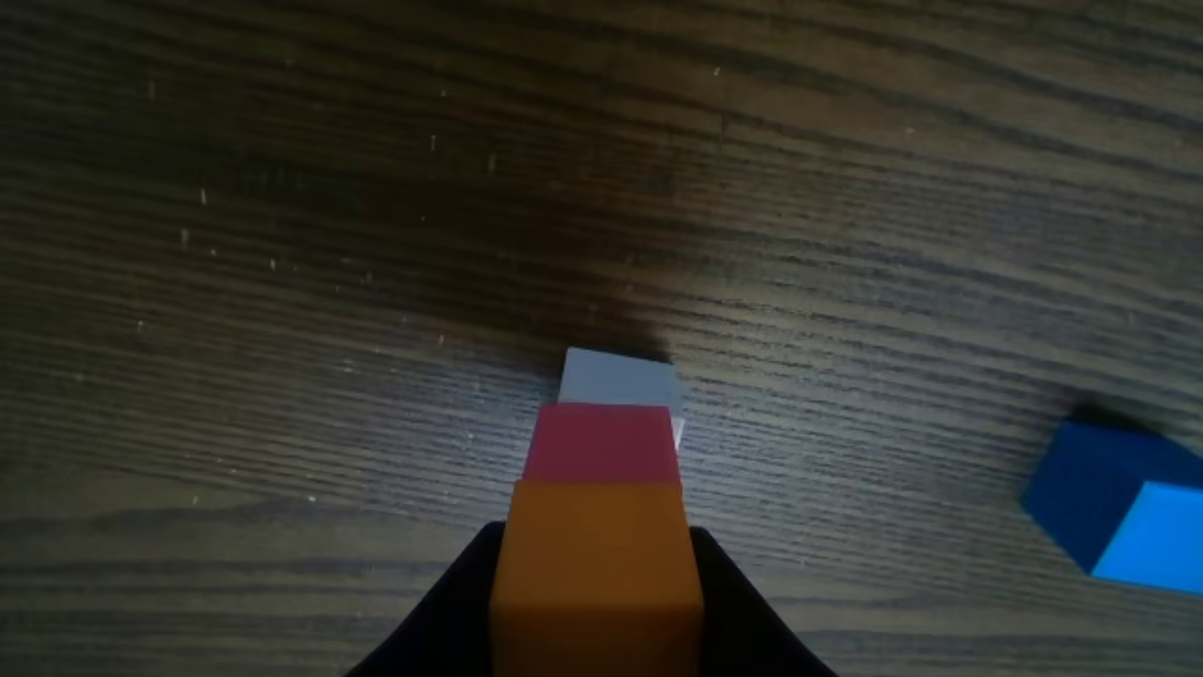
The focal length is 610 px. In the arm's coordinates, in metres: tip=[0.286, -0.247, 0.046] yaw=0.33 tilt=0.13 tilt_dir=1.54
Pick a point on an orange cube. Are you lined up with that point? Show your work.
Orange cube: pixel (593, 587)
Where the gripper would land: (593, 407)
Gap right in the image ~ 0.001 m
Gap up in the image ~ 0.012 m (measured in the arm's xy plane; from this camera angle, the point appears below the landing spot)
Image right, in the arm's axes = (cos(yaw), sin(yaw)) = (cos(0.33), sin(0.33)) = (0.946, 0.324)
Image up, in the arm's axes = (-sin(yaw), cos(yaw)) = (-0.324, 0.946)
Move = gap right * image right + gap up * image up = 0.001 * (0.946, 0.324) + 0.012 * (-0.324, 0.946) = (-0.003, 0.012) m
Target = tip + move = (0.286, -0.247) + (-0.003, 0.012) = (0.283, -0.235) m
Distance to move = sqrt((-0.003)**2 + 0.012**2) = 0.012 m
Lined up (within 0.02 m)? 0.012 < 0.02, so yes
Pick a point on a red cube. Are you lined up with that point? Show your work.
Red cube: pixel (602, 442)
Where the gripper would land: (593, 407)
Gap right in the image ~ 0.002 m
Gap up in the image ~ 0.013 m (measured in the arm's xy plane; from this camera angle, the point appears below the landing spot)
Image right, in the arm's axes = (cos(yaw), sin(yaw)) = (cos(0.33), sin(0.33)) = (0.946, 0.324)
Image up, in the arm's axes = (-sin(yaw), cos(yaw)) = (-0.324, 0.946)
Move = gap right * image right + gap up * image up = 0.002 * (0.946, 0.324) + 0.013 * (-0.324, 0.946) = (-0.002, 0.013) m
Target = tip + move = (0.286, -0.247) + (-0.002, 0.013) = (0.284, -0.234) m
Distance to move = sqrt((-0.002)**2 + 0.013**2) = 0.013 m
Lined up (within 0.02 m)? 0.013 < 0.02, so yes
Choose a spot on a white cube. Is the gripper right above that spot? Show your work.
White cube: pixel (615, 377)
Where the gripper would land: (593, 407)
Gap right in the image ~ 0.006 m
Gap up in the image ~ 0.011 m
Image right, in the arm's axes = (cos(yaw), sin(yaw)) = (cos(0.33), sin(0.33)) = (0.946, 0.324)
Image up, in the arm's axes = (-sin(yaw), cos(yaw)) = (-0.324, 0.946)
Move = gap right * image right + gap up * image up = 0.006 * (0.946, 0.324) + 0.011 * (-0.324, 0.946) = (0.002, 0.012) m
Target = tip + move = (0.286, -0.247) + (0.002, 0.012) = (0.288, -0.235) m
Distance to move = sqrt(0.002**2 + 0.012**2) = 0.012 m
Lined up (within 0.02 m)? 0.012 < 0.02, so yes
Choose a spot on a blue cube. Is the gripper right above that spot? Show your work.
Blue cube: pixel (1113, 499)
Where the gripper would land: (593, 407)
Gap right in the image ~ 0.112 m
Gap up in the image ~ -0.011 m
Image right, in the arm's axes = (cos(yaw), sin(yaw)) = (cos(0.33), sin(0.33)) = (0.946, 0.324)
Image up, in the arm's axes = (-sin(yaw), cos(yaw)) = (-0.324, 0.946)
Move = gap right * image right + gap up * image up = 0.112 * (0.946, 0.324) + (-0.011) * (-0.324, 0.946) = (0.110, 0.026) m
Target = tip + move = (0.286, -0.247) + (0.110, 0.026) = (0.396, -0.221) m
Distance to move = sqrt(0.110**2 + 0.026**2) = 0.113 m
Lined up (within 0.02 m)? 0.113 >= 0.02, so no
